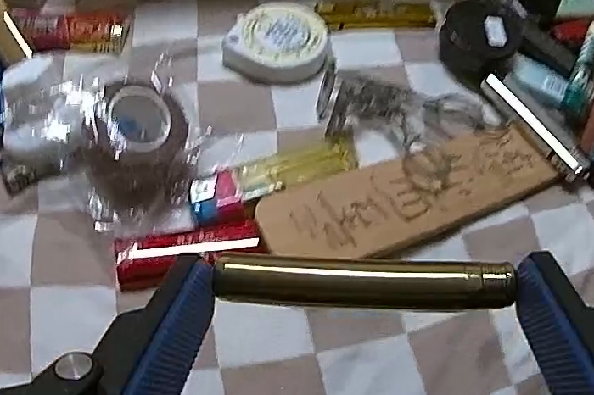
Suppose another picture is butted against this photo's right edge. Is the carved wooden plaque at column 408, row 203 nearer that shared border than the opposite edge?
Yes.
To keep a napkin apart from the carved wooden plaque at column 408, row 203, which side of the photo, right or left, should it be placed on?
Left.
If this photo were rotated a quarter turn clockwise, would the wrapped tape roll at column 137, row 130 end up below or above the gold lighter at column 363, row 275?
Above.
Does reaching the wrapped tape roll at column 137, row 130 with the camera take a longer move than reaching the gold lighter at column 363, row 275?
Yes.
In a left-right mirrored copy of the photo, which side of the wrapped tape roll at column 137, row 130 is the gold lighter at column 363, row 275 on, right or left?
Left.
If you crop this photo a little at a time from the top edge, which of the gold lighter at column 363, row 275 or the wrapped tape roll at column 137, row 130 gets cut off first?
The wrapped tape roll.
